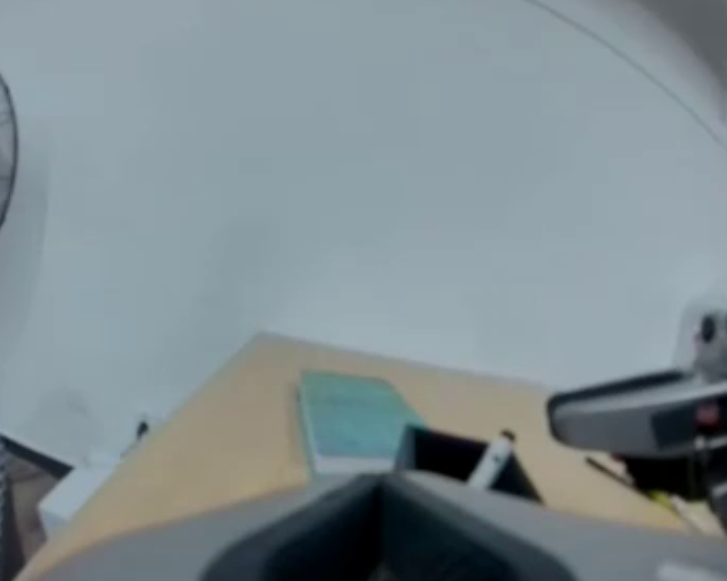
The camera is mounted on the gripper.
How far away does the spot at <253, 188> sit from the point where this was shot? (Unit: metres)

About 0.826 m.

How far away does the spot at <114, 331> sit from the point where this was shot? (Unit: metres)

About 0.807 m.

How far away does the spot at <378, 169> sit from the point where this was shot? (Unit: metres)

About 0.856 m.

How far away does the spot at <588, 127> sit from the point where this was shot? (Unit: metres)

About 0.913 m.

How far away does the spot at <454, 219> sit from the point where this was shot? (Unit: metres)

About 0.887 m.

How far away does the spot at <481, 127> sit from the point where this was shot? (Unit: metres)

About 0.876 m.

